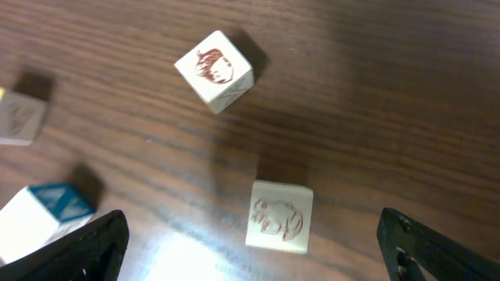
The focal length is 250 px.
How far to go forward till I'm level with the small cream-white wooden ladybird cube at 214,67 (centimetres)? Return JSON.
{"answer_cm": 6.6}
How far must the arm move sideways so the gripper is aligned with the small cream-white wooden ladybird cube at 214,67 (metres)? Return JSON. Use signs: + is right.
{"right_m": -0.018}
